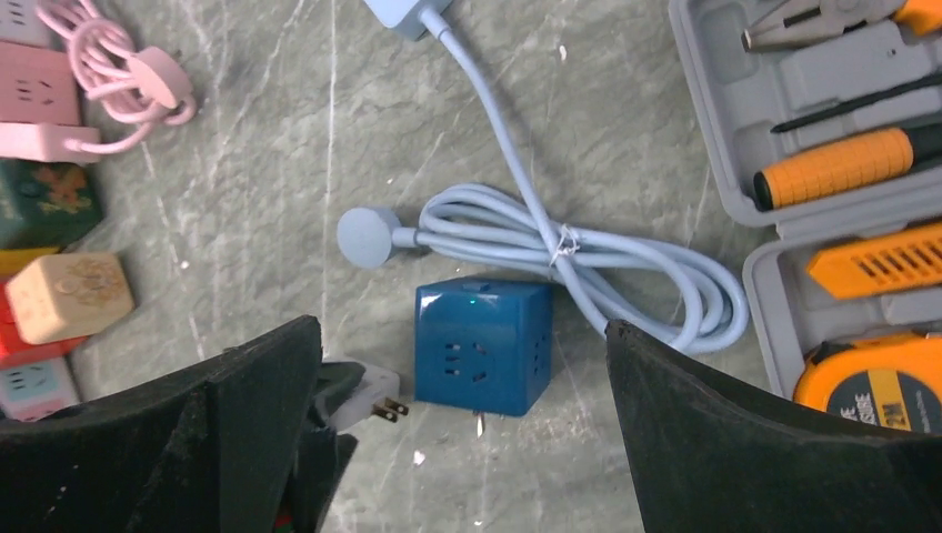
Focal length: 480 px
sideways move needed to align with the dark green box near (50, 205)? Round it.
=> Left: 34 centimetres.
